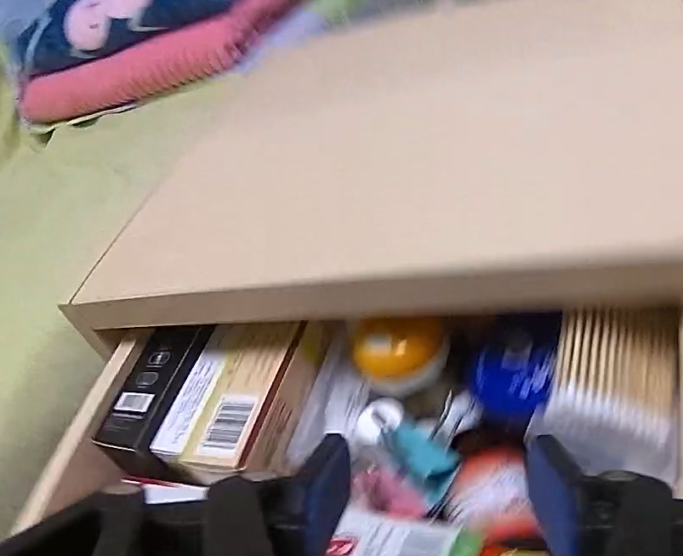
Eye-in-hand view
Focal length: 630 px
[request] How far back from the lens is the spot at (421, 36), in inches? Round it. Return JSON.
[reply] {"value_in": 20}
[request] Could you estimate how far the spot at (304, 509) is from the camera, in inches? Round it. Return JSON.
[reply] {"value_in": 4}
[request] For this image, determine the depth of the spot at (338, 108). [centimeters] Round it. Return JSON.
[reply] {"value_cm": 45}
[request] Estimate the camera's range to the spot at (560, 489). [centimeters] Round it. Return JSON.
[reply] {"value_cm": 10}
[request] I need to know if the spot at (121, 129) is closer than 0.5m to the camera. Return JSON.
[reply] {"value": false}
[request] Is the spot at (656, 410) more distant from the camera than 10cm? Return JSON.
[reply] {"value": true}
